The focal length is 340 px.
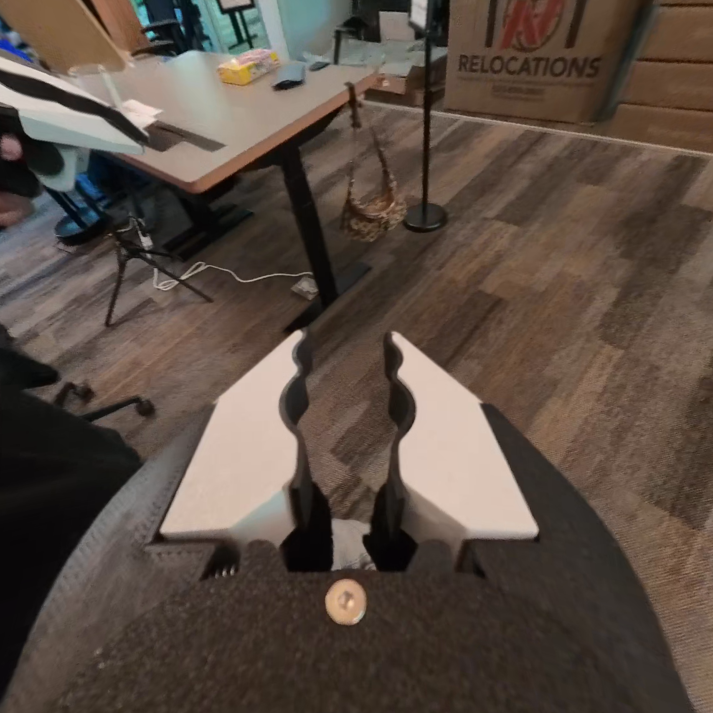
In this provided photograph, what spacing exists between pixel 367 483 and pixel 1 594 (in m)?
1.031

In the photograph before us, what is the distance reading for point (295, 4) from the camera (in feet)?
10.175

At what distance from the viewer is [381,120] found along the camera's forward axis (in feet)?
9.245

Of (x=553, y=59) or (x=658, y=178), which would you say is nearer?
(x=658, y=178)

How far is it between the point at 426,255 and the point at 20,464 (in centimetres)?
176.6

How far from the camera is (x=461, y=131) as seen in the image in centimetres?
249.7

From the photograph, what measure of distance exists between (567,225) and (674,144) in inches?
35.06

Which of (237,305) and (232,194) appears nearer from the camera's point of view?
(237,305)

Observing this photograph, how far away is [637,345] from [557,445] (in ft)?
1.815

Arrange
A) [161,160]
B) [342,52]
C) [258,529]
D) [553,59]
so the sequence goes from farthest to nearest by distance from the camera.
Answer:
[342,52] → [553,59] → [161,160] → [258,529]

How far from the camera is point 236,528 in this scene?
0.061 meters

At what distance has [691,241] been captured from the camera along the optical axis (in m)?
1.565

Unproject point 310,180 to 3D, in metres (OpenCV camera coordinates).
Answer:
(-0.332, -1.231, 2.438)

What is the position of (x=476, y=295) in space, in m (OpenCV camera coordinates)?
(0.552, -0.270, 1.572)

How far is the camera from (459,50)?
241.1 centimetres

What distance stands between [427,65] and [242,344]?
1.409m

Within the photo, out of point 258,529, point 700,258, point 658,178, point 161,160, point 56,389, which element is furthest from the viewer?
point 658,178

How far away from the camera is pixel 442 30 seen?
351.3cm

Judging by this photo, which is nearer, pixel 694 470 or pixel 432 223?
pixel 694 470

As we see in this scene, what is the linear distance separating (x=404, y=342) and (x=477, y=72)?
3.126m

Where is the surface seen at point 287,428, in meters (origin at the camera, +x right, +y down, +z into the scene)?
(-0.018, 0.019, 0.085)

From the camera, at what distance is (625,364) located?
49.77 inches

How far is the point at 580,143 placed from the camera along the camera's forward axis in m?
2.160
